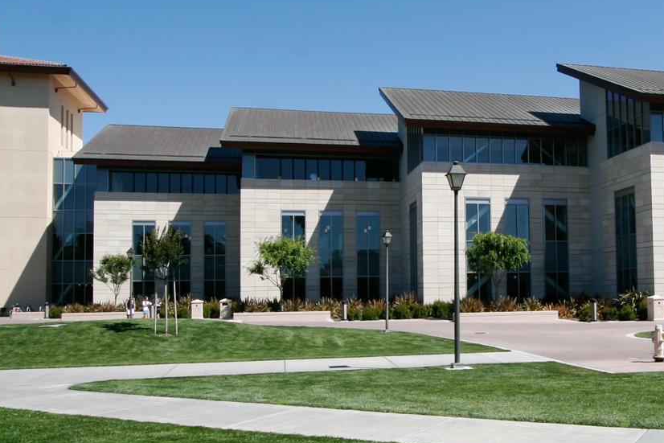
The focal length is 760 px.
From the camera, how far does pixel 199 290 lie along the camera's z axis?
4854 cm

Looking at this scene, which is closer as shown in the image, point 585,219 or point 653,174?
point 653,174

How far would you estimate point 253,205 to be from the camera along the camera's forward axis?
45.1 meters

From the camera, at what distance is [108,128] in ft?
185

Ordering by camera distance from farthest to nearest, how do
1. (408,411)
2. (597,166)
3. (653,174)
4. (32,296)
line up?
(32,296)
(597,166)
(653,174)
(408,411)

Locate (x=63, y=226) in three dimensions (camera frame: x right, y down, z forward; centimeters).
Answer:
(-1625, 42, 5131)

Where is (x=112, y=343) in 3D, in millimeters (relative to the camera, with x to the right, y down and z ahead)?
(-6680, 3898, 25436)

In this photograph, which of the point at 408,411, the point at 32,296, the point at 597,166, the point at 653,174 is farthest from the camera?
the point at 32,296

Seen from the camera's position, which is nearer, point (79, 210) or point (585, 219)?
point (585, 219)

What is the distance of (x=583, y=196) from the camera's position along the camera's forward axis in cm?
4162

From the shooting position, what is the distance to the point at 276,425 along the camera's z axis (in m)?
9.86

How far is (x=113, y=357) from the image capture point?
2281 centimetres

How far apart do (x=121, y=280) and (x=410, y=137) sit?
742 inches

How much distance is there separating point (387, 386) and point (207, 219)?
36.8m

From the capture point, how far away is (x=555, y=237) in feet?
135

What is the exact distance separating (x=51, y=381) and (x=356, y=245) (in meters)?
29.6

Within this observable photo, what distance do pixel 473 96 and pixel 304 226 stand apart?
527 inches

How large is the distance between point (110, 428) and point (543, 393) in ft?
21.3

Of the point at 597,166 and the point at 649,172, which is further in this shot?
the point at 597,166

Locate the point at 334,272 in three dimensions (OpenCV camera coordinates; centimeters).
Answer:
(33, 301, 4526)

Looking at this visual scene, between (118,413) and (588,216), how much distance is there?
35.0 meters

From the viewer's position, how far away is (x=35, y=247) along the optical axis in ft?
165

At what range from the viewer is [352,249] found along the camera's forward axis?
45.5 meters
